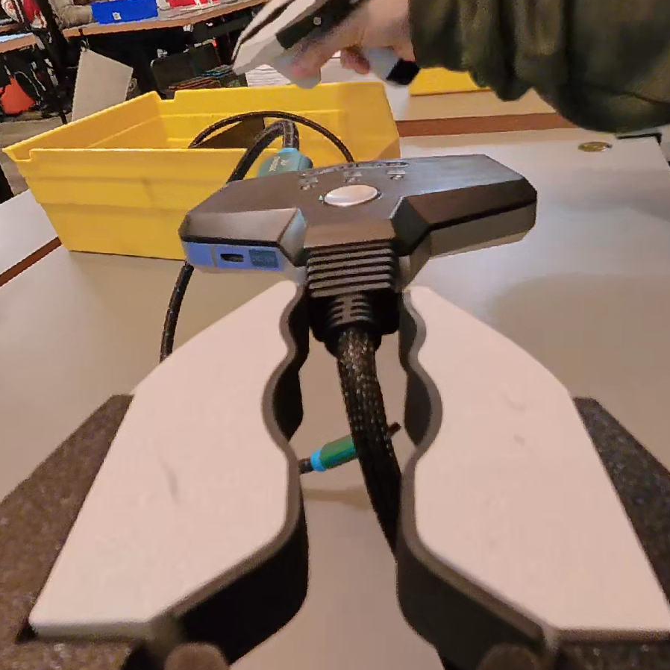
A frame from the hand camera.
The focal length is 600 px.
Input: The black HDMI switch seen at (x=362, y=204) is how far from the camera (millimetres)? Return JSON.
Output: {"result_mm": 158}
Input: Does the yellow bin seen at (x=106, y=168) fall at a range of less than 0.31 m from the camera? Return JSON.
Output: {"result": false}
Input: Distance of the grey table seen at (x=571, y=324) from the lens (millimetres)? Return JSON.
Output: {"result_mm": 377}
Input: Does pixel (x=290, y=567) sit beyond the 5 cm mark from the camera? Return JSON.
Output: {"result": true}
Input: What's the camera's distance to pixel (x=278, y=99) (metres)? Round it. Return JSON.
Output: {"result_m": 0.63}
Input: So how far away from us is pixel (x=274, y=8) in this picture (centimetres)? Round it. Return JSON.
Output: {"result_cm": 51}
